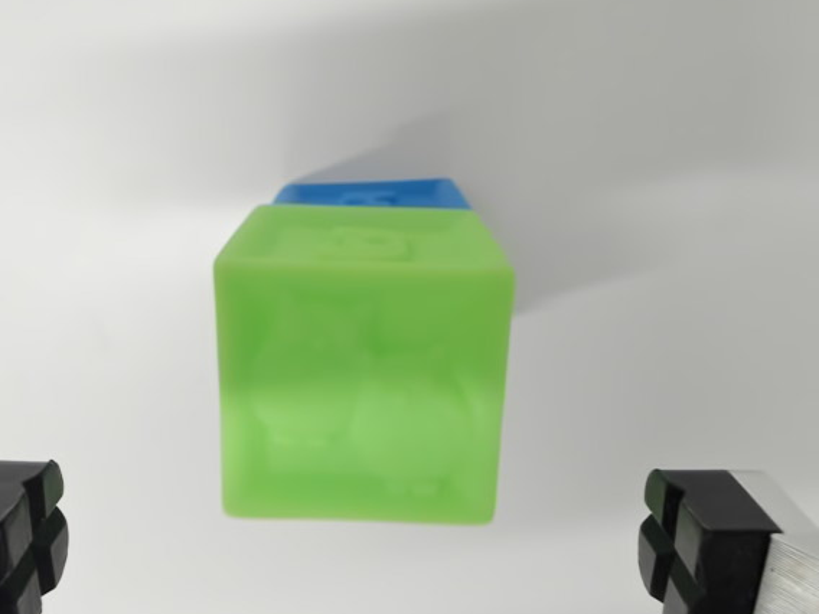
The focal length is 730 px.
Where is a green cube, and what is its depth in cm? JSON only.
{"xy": [365, 317], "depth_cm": 13.4}
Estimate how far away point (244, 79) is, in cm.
22.0
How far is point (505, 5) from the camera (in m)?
0.213
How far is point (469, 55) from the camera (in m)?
0.217
